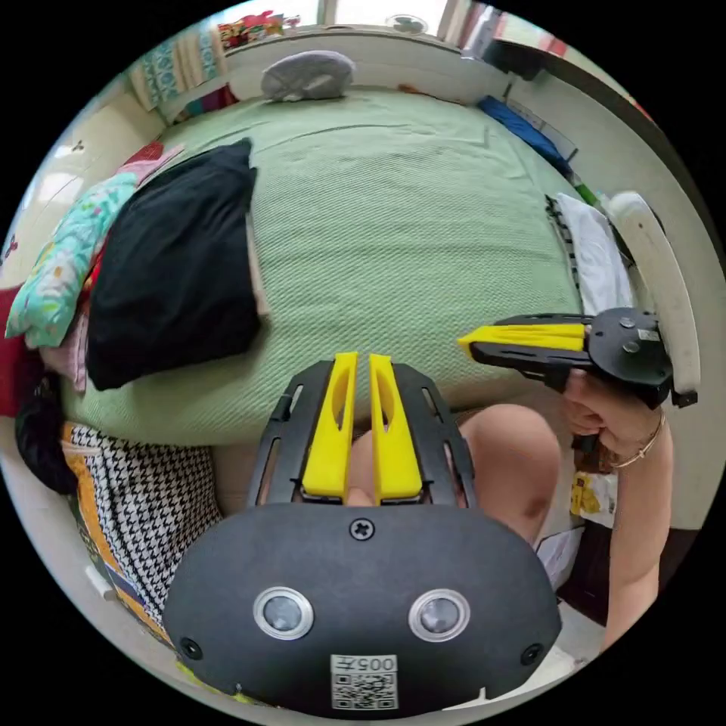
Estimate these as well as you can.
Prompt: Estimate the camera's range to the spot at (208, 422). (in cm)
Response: 28.9 cm

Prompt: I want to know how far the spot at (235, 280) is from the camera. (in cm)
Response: 24.1 cm

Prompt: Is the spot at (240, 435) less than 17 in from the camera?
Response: Yes

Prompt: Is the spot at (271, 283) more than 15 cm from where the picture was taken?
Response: Yes

